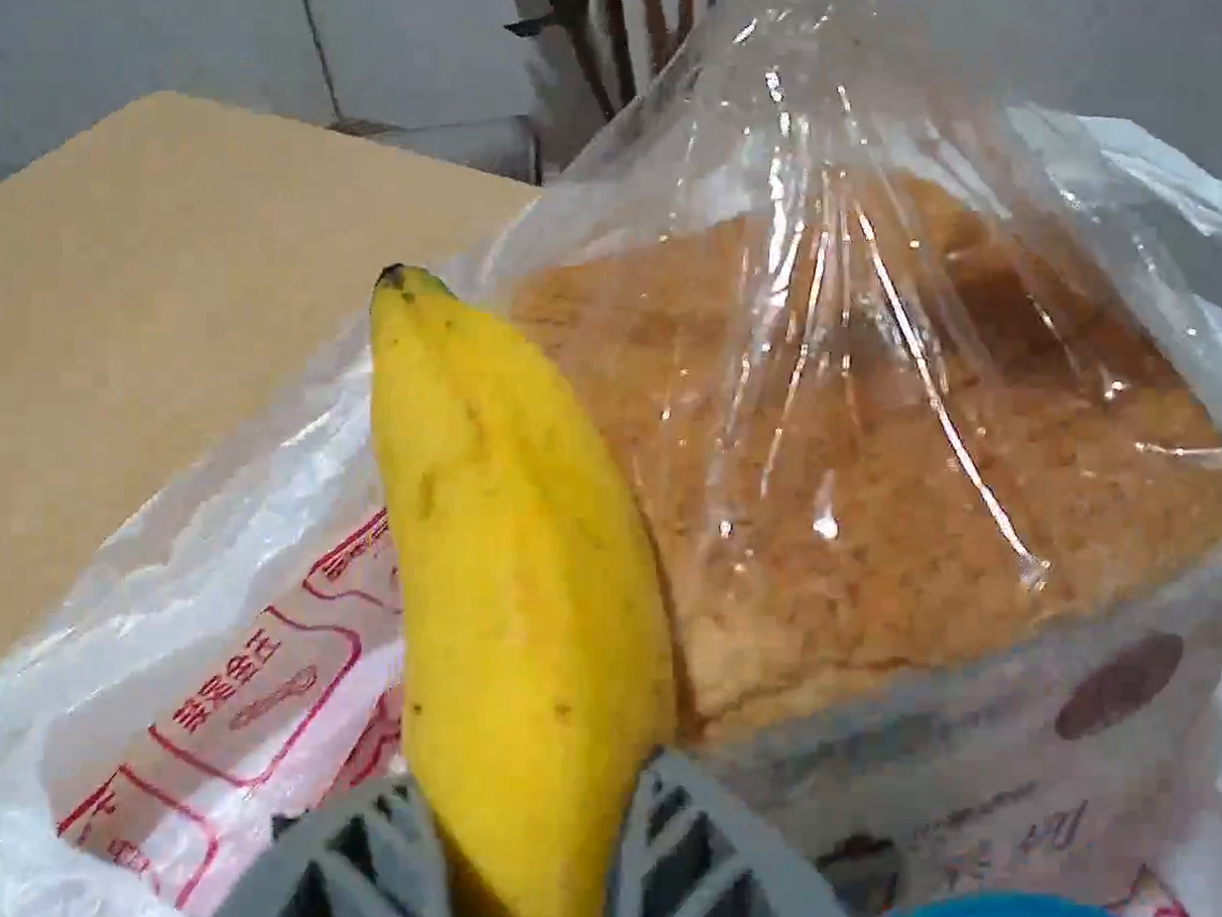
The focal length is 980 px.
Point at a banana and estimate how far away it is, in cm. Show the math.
Location: (538, 664)
Endpoints: (403, 749), (676, 723)
Span in pixels = sqrt((676 - 403)**2 + (749 - 723)**2) = 274 px
Real span ~ 3.3 cm
Distance = focal length * real span / span in pixels = 980 * 3.3 / 274 = 11.8 cm
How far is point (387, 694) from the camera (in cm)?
26.7
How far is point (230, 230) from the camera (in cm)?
50.3
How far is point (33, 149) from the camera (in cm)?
219.3
